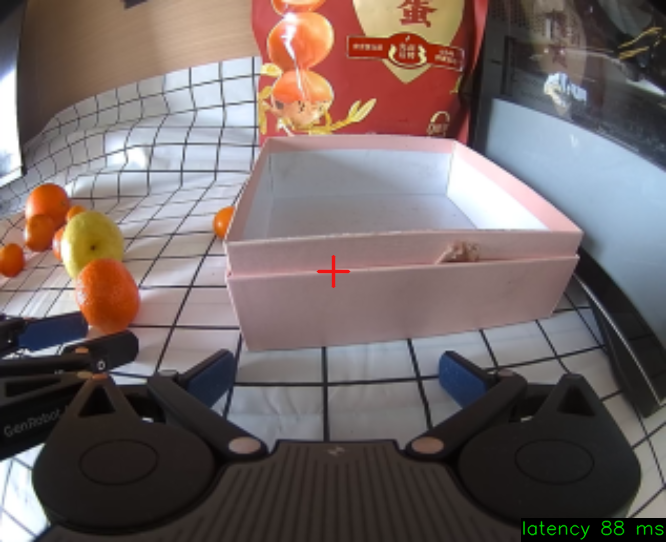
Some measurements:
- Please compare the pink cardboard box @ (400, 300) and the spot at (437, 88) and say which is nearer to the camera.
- the pink cardboard box @ (400, 300)
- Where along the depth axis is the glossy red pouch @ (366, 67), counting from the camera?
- 253 mm
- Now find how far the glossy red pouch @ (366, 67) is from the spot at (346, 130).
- 72 mm
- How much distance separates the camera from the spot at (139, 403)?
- 71 mm
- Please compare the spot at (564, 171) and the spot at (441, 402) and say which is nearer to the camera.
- the spot at (441, 402)
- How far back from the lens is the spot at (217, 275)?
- 214 mm
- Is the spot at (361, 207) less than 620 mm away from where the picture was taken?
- yes
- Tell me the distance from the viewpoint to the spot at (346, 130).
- 294 mm
